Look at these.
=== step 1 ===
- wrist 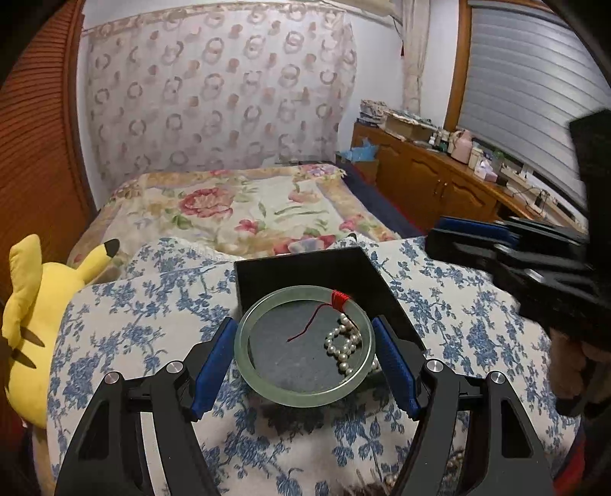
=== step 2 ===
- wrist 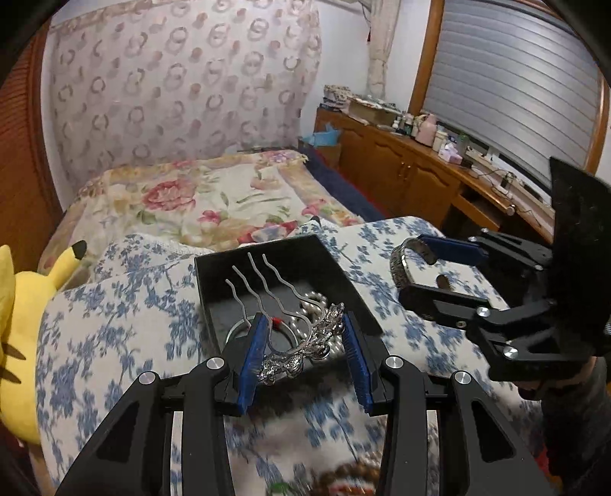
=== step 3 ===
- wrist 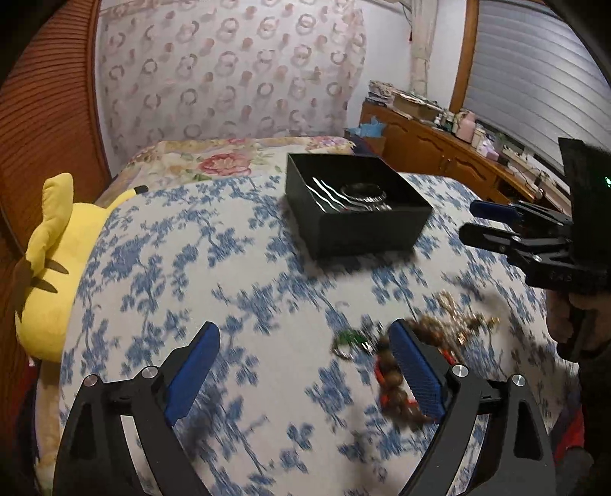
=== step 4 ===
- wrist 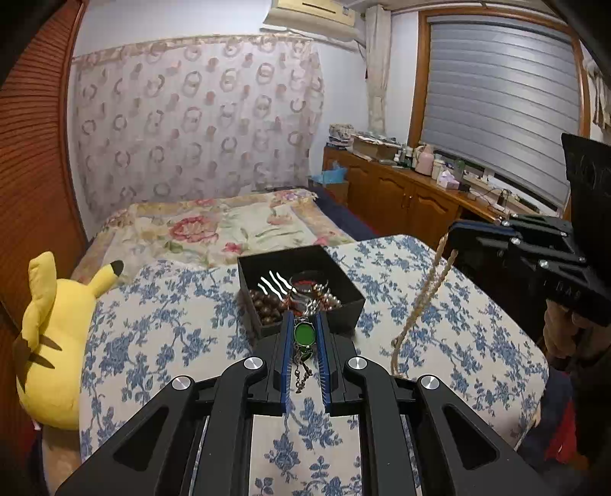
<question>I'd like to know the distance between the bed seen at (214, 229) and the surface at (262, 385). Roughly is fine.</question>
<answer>approx 1097 mm</answer>
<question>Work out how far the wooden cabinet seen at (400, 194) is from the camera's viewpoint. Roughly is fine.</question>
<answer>Its depth is about 1535 mm.</answer>
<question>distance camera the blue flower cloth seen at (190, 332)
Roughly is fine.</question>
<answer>268 mm or so.</answer>
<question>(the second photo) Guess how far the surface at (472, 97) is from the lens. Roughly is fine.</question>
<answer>About 1052 mm from the camera.</answer>
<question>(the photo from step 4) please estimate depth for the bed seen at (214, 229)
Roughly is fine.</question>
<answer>It's roughly 1066 mm from the lens.</answer>
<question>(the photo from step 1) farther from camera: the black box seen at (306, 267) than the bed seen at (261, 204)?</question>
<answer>No</answer>
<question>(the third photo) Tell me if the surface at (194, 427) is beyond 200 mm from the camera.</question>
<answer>No</answer>
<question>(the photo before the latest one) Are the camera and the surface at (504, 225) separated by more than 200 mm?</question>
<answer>Yes</answer>
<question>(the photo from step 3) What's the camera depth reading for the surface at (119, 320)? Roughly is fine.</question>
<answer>Close to 151 mm.</answer>
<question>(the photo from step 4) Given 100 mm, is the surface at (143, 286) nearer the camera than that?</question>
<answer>No</answer>
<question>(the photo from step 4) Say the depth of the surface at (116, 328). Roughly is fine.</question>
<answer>244 mm, roughly.</answer>
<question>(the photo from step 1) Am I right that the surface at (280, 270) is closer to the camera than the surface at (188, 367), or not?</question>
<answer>No</answer>
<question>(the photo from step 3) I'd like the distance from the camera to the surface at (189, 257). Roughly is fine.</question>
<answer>210 mm or so.</answer>
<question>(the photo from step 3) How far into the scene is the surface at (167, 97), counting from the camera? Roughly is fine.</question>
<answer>Roughly 1309 mm.</answer>
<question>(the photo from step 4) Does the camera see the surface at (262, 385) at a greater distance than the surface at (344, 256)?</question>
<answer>No</answer>
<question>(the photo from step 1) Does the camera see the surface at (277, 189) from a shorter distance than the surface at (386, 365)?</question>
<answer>No</answer>
